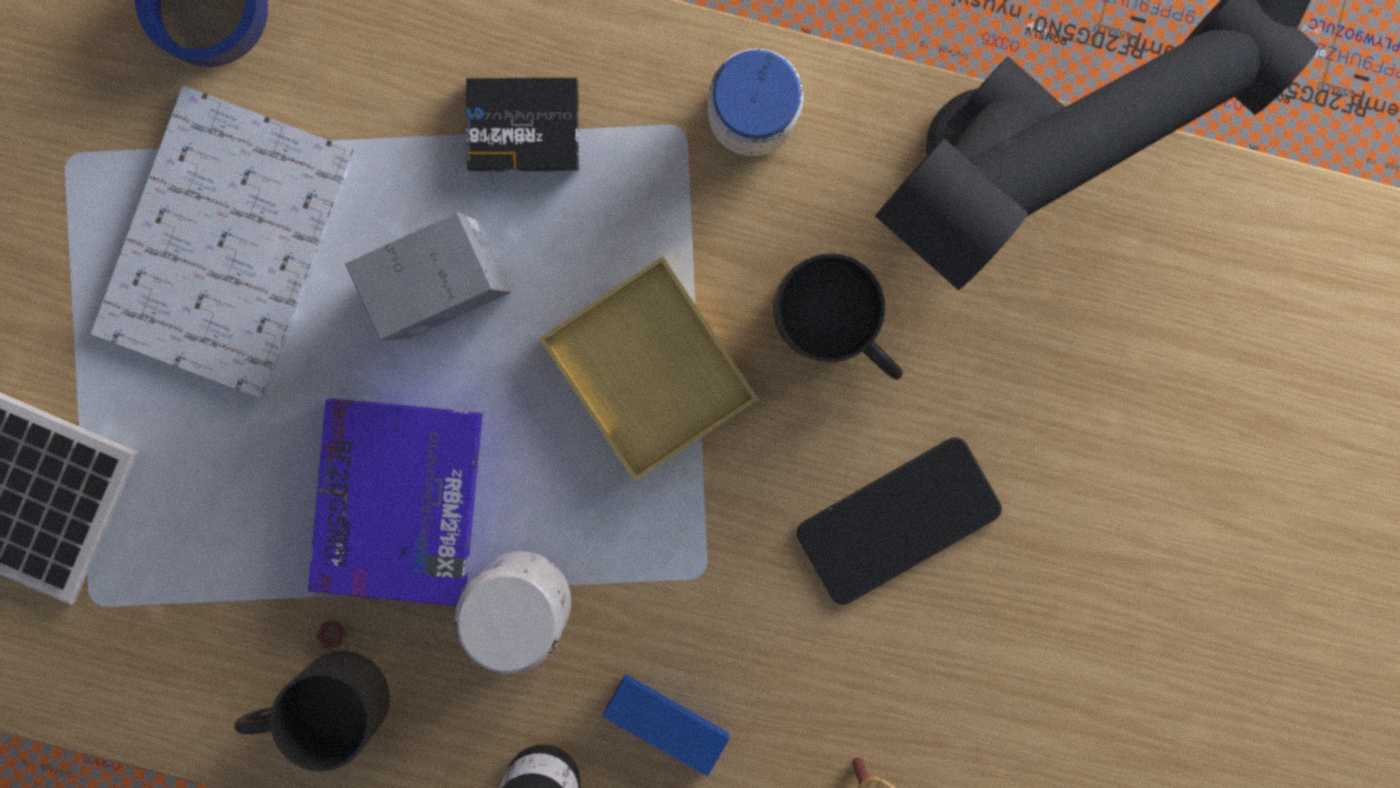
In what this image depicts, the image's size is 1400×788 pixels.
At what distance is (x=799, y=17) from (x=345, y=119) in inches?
30.01

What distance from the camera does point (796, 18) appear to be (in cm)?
241.7

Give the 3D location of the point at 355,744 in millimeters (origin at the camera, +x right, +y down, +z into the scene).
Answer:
(-267, 272, 1767)

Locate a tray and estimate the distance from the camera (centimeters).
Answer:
(648, 368), 178.8 centimeters

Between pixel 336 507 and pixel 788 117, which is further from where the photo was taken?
pixel 336 507

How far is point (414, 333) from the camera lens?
174.2cm

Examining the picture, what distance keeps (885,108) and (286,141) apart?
0.47 meters

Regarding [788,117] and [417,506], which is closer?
[788,117]

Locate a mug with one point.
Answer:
[832, 311]

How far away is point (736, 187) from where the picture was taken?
178.6 centimetres

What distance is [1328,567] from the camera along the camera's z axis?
70.71 inches

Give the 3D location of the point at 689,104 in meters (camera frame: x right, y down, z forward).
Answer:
(-0.008, -0.227, 1.784)

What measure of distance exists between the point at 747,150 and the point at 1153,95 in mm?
353

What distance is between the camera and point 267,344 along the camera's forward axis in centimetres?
177.9

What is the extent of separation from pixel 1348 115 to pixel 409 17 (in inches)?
43.98

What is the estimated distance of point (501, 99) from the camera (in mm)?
1756

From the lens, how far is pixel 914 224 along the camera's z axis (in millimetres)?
1386

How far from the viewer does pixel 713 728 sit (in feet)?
5.83
